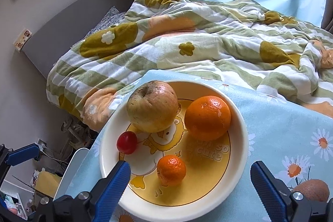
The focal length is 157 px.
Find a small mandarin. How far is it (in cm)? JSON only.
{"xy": [172, 170], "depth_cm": 16.2}
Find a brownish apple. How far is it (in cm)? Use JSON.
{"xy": [152, 106], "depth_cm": 17.9}
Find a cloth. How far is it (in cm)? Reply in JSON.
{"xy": [303, 129], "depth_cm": 19.6}
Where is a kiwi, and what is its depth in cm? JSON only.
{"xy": [311, 190], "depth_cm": 12.5}
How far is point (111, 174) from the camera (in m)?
0.091
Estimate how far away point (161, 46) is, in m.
0.601
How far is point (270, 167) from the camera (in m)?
0.181
